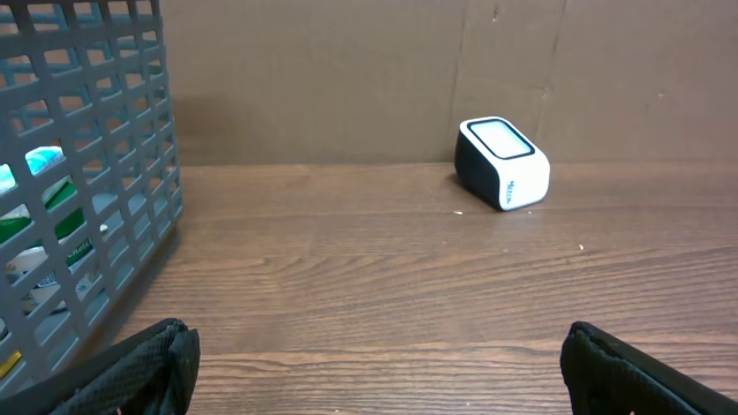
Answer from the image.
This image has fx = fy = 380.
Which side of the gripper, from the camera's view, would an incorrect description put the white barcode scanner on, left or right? Left.
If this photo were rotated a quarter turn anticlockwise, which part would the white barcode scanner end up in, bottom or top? Top.
